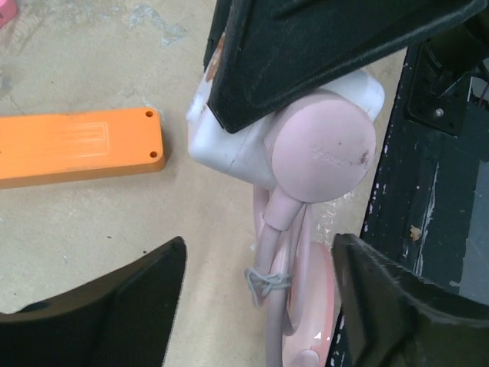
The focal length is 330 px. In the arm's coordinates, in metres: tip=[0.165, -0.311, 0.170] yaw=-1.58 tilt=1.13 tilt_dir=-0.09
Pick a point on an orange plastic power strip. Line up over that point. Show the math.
Orange plastic power strip: at (13, 151)
Where the gripper would land: (265, 239)
Gap right in the picture ≈ -0.178 m
Gap up in the picture ≈ 0.074 m
Picture right, in the arm's axes = (cos(yaw), sin(yaw)) = (cos(-1.58), sin(-1.58)) = (-0.009, -1.000)
Picture up, in the arm's axes = (-sin(yaw), cos(yaw)) = (1.000, -0.009)
Move = gap right · picture right + gap up · picture up = -0.178 · (-0.009, -1.000) + 0.074 · (1.000, -0.009) = (0.076, 0.177) m
Goal = tip + move = (0.165, -0.311) + (0.076, 0.177) = (0.241, -0.134) m
Length of the move = √(0.076² + 0.177²) = 0.193 m
Lined up to begin with (within 0.02 m)? 0.193 ≥ 0.02, so no
